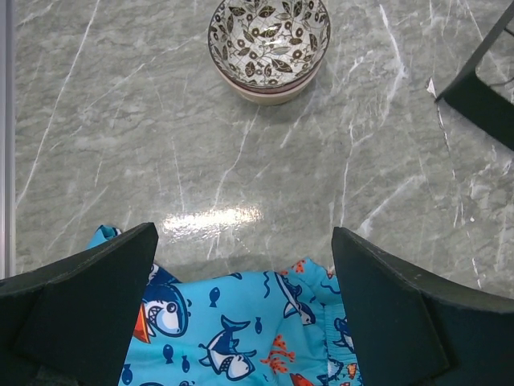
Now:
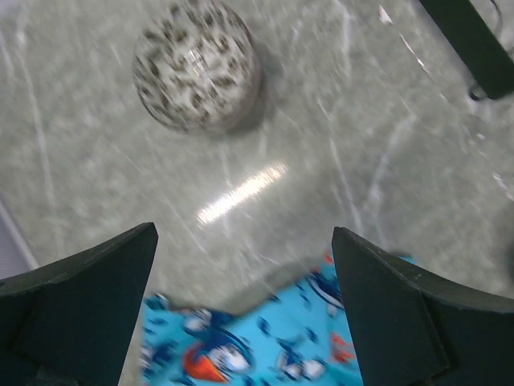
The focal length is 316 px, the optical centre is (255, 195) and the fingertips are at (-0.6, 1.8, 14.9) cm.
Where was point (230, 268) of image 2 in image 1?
[201, 236]
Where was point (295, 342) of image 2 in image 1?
[239, 327]
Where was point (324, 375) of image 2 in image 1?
[244, 378]
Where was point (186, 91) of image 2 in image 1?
[245, 58]
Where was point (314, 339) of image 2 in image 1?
[259, 333]
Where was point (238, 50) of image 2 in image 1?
[309, 47]
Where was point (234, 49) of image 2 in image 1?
[305, 45]
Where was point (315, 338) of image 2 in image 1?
[260, 332]
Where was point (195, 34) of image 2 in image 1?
[278, 17]
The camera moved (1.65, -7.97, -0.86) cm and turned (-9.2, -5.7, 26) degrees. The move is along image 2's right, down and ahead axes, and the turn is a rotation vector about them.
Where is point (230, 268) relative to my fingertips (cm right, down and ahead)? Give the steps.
In image 1: (201, 236)
Lens distortion: small
Corrected for the turn = (201, 236) rotated by (9.2, 5.7, -26) degrees = (244, 199)
Disparity in y = 199 - 268 = -69 px
Pixels from centre = 199 - 195 = 4 px
Depth = (focal length × move down - pixels from centre × move ahead) / disparity = (316 × (-7.97) - 4 × (-0.86)) / (-69) = (-2518.52 - (-3.44)) / (-69) = -2515.08 / (-69) = 36.5 cm
Right of the camera = (x - centre x) × depth / focal length = (230 - 255) × 36.5 / 316 = -2.9 cm
Down from the camera = (y - centre y) × depth / focal length = (268 - 195) × 36.5 / 316 = 8.4 cm
From the fingertips = (right, down, depth) - fingertips = (-2.9, 8.4, 36.5) - (-0.6, 1.8, 14.9) = (-2.3, 6.6, 21.6) cm
Would the fingertips close on that exact spot? no
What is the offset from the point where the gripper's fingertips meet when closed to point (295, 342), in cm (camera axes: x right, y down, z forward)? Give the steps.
In image 1: (239, 327)
Lens distortion: small
Corrected for the turn = (239, 327) rotated by (9.2, 5.7, -26) degrees = (315, 260)
Disparity in y = 260 - 342 = -82 px
Pixels from centre = 260 - 195 = 65 px
Depth = (focal length × move down - pixels from centre × move ahead) / disparity = (316 × (-7.97) - 65 × (-0.86)) / (-82) = (-2518.52 - (-55.9)) / (-82) = -2462.62 / (-82) = 30.0 cm
Right of the camera = (x - centre x) × depth / focal length = (295 - 255) × 30.0 / 316 = 3.8 cm
Down from the camera = (y - centre y) × depth / focal length = (342 - 195) × 30.0 / 316 = 14.0 cm
From the fingertips = (right, down, depth) - fingertips = (3.8, 14.0, 30.0) - (-0.6, 1.8, 14.9) = (4.4, 12.2, 15.1) cm
Would the fingertips close on that exact spot? no
